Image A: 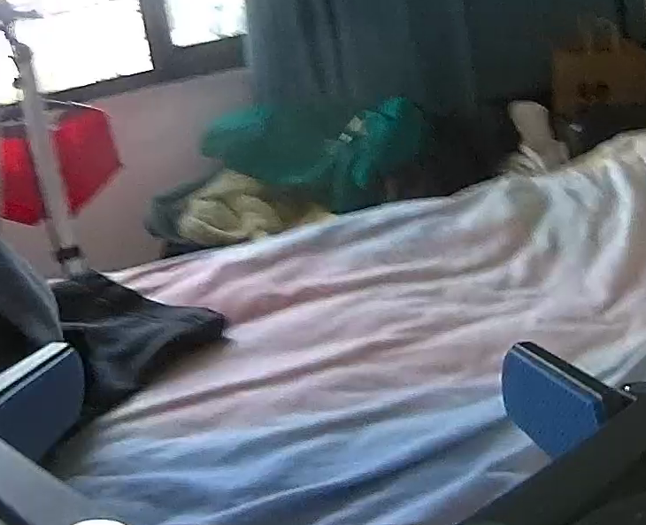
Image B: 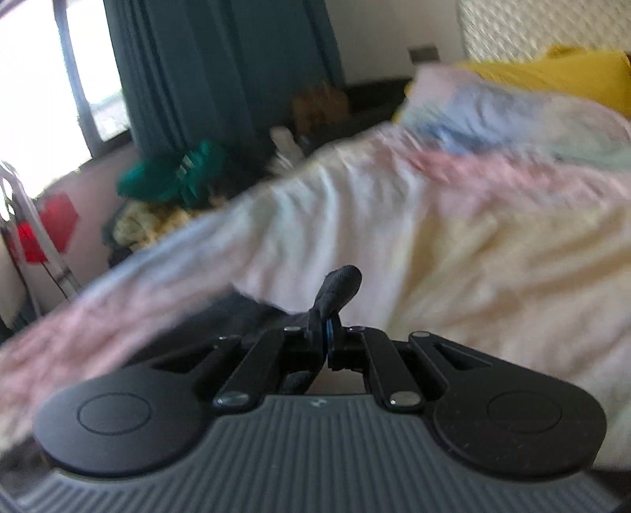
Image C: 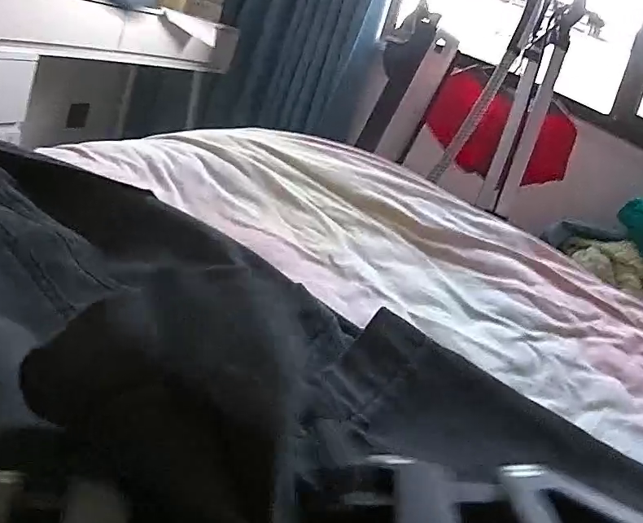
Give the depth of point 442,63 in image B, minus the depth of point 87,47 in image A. -82.3 centimeters.
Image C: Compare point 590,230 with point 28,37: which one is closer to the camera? Point 28,37.
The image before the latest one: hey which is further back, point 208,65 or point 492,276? Point 208,65.
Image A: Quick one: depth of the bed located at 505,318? 52.6 centimeters.
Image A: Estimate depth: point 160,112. 187.5 centimeters.
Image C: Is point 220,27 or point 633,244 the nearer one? Point 633,244.
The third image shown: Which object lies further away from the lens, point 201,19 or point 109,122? Point 109,122.
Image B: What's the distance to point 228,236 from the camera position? 45.2 centimeters.
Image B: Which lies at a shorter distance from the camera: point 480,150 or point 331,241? Point 331,241.
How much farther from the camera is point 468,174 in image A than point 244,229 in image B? 100.7 centimeters.
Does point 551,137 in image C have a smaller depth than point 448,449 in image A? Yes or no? No.
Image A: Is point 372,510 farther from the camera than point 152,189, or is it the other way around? Point 152,189.
